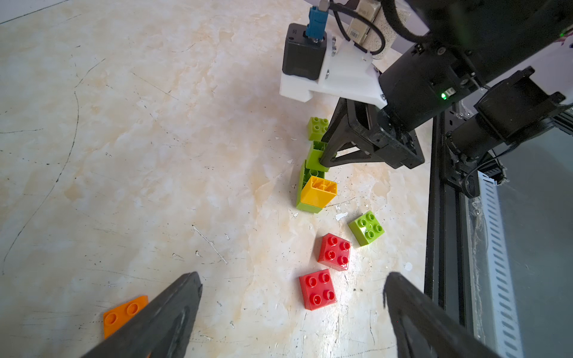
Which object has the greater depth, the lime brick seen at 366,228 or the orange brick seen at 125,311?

the lime brick

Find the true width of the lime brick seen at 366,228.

0.037 meters

